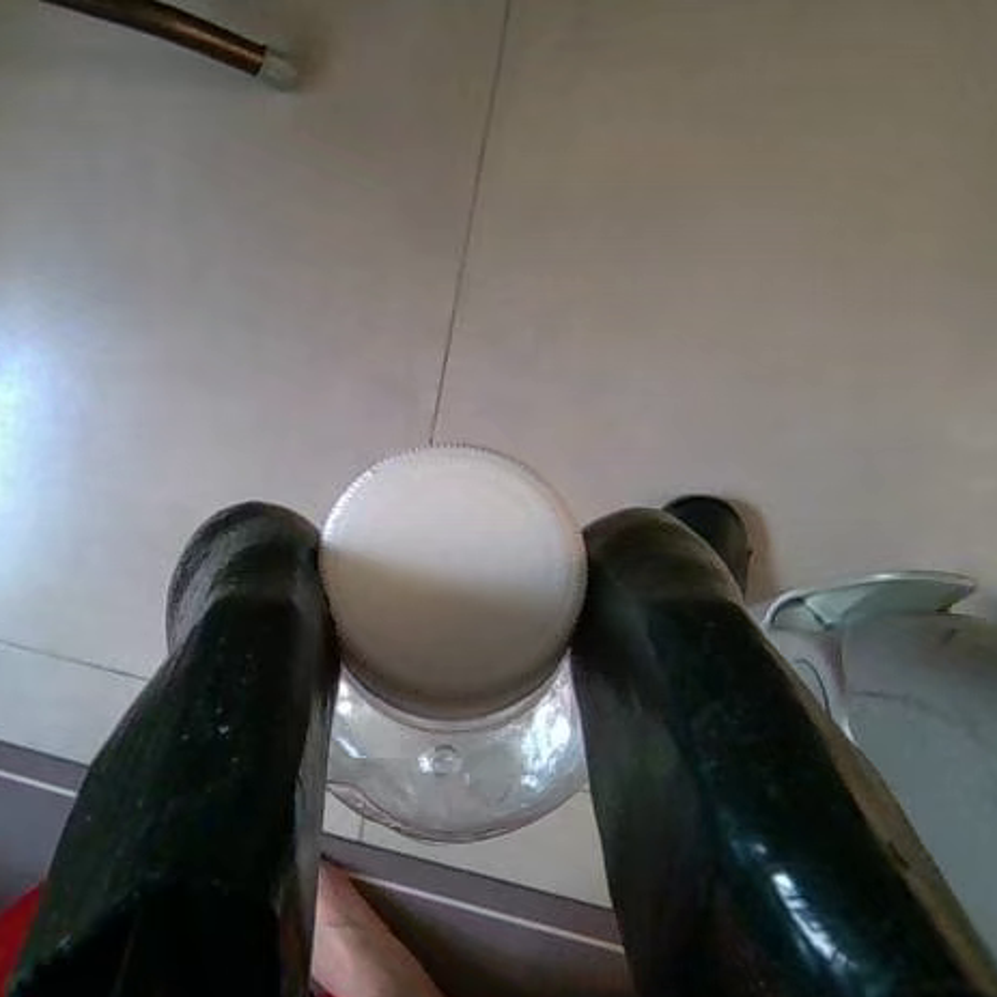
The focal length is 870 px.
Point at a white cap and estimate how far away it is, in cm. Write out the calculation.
Location: (453, 550)
Edge pixels: (424, 449), (491, 714)
Span in pixels = sqrt((491 - 424)^2 + (714 - 449)^2) = 273 px
Actual span: about 2.8 cm
Distance = focal length * actual span / span in pixels = 870 * 2.8 / 273 = 8.9 cm
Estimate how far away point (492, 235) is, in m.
0.622
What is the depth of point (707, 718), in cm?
6.3
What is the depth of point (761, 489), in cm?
59.4
